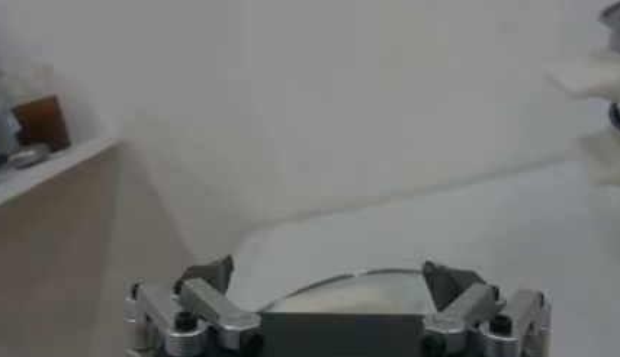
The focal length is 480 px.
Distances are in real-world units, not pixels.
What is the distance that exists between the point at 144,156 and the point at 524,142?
1.869 ft

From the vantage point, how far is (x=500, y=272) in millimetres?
465

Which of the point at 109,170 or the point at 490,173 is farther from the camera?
the point at 109,170

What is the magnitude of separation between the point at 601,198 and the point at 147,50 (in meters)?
0.633

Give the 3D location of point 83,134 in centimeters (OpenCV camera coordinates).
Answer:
(-36.8, -7.2, 77.1)

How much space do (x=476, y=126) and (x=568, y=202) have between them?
0.162 metres

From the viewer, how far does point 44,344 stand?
36.72 inches

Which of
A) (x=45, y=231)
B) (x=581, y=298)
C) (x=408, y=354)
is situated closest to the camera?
(x=408, y=354)

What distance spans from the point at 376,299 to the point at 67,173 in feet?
1.918

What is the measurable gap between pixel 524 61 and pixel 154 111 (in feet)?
1.766

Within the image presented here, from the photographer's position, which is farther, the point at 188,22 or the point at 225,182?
the point at 225,182

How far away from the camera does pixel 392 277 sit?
50.3 centimetres

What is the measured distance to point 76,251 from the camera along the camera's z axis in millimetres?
846

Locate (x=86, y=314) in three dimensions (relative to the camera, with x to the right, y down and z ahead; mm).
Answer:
(-410, 248, 888)

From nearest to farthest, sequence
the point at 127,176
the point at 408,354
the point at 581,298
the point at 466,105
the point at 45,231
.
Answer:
the point at 408,354 → the point at 581,298 → the point at 466,105 → the point at 127,176 → the point at 45,231

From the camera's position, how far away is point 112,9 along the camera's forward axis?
69.7 cm

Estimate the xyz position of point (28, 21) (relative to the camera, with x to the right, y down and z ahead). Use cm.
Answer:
(-44.0, -24.6, 72.8)

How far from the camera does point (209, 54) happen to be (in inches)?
27.20

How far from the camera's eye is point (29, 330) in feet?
3.047

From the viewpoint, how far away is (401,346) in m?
0.149

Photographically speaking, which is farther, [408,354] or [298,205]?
[298,205]

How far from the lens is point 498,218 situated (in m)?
0.557

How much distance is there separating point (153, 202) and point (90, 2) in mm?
323
